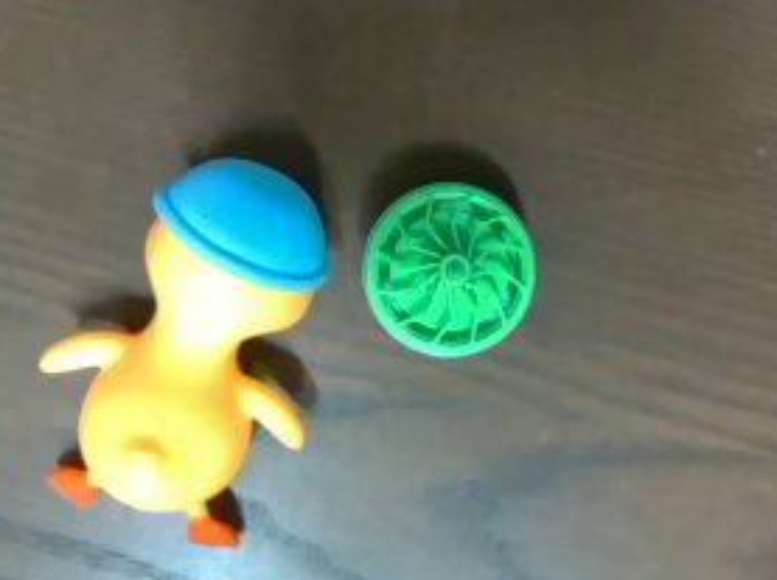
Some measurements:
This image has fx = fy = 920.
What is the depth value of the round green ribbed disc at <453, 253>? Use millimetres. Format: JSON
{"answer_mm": 268}
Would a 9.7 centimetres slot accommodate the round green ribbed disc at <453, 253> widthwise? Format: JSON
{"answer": true}
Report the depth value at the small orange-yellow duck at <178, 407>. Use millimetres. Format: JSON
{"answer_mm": 253}
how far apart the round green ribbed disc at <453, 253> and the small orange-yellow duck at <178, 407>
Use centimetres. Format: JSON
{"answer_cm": 9.0}
